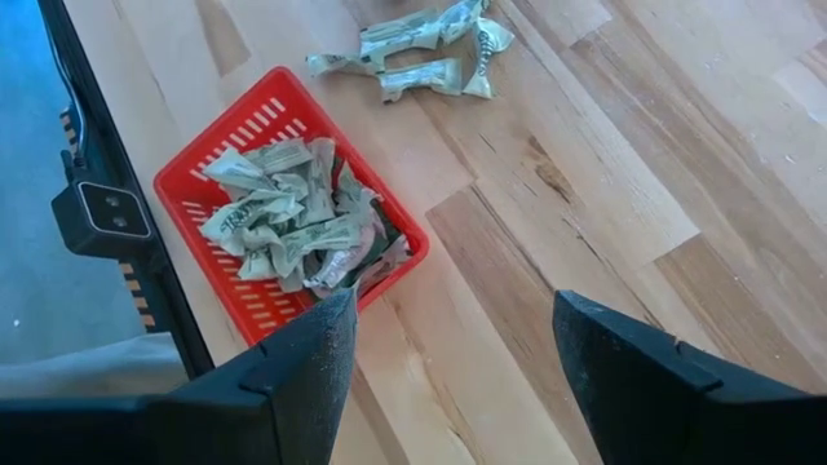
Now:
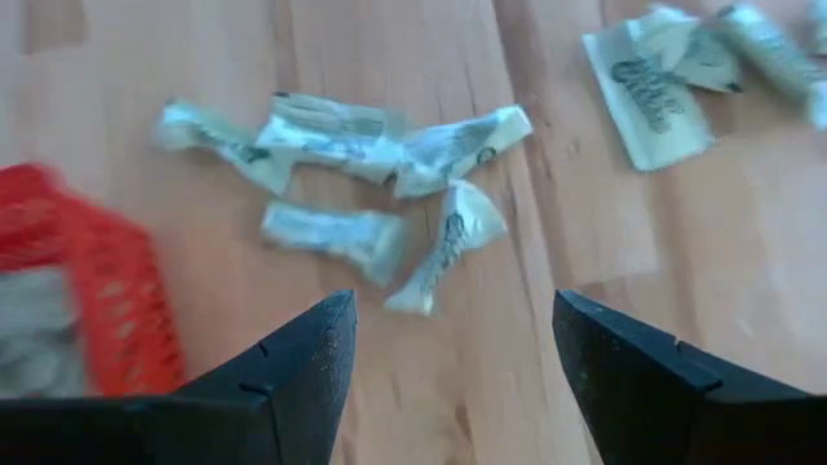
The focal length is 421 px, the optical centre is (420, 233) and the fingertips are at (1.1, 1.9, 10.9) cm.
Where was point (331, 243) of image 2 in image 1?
[420, 79]
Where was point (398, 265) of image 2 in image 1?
[462, 79]
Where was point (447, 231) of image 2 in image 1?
[481, 43]
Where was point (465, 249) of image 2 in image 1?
[494, 52]
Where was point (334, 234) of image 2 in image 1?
[420, 74]
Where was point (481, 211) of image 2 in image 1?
[495, 30]
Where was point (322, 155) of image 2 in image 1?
[398, 43]
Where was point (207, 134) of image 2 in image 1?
[334, 59]
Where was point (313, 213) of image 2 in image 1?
[404, 72]
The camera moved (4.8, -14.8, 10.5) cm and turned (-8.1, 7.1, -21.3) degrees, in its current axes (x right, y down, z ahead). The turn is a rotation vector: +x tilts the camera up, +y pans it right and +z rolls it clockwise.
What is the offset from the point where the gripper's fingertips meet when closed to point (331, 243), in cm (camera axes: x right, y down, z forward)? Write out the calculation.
Same point in image 1: (420, 79)
Lens distortion: small
Corrected for the turn = (420, 79) rotated by (8.1, -7.1, 21.3) degrees = (438, 10)
Disparity in y = 10 - 243 = -233 px
Pixels from centre = 10 - 233 = -223 px
Depth = (focal length × move down - pixels from centre × move ahead) / disparity = (421 × (-14.8) - (-223) × 10.5) / (-233) = (-6230.8 - (-2341.5)) / (-233) = -3889.3 / (-233) = 16.7 cm
Right of the camera = (x - centre x) × depth / focal length = (331 - 420) × 16.7 / 421 = -3.5 cm
Down from the camera = (y - centre y) × depth / focal length = (243 - 233) × 16.7 / 421 = 0.4 cm
From the fingertips = (right, down, depth) - fingertips = (-3.5, 0.4, 16.7) - (1.1, 1.9, 10.9) = (-4.6, -1.5, 5.8) cm
Between the fingers? no
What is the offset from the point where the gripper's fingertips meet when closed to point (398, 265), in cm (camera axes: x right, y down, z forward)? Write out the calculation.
Same point in image 1: (462, 79)
Lens distortion: small
Corrected for the turn = (462, 79) rotated by (8.1, -7.1, 21.3) degrees = (479, 29)
Disparity in y = 29 - 265 = -236 px
Pixels from centre = 29 - 233 = -204 px
Depth = (focal length × move down - pixels from centre × move ahead) / disparity = (421 × (-14.8) - (-204) × 10.5) / (-236) = (-6230.8 - (-2142)) / (-236) = -4088.8 / (-236) = 17.3 cm
Right of the camera = (x - centre x) × depth / focal length = (398 - 420) × 17.3 / 421 = -0.9 cm
Down from the camera = (y - centre y) × depth / focal length = (265 - 233) × 17.3 / 421 = 1.3 cm
From the fingertips = (right, down, depth) - fingertips = (-0.9, 1.3, 17.3) - (1.1, 1.9, 10.9) = (-2.0, -0.6, 6.4) cm
Between the fingers? no
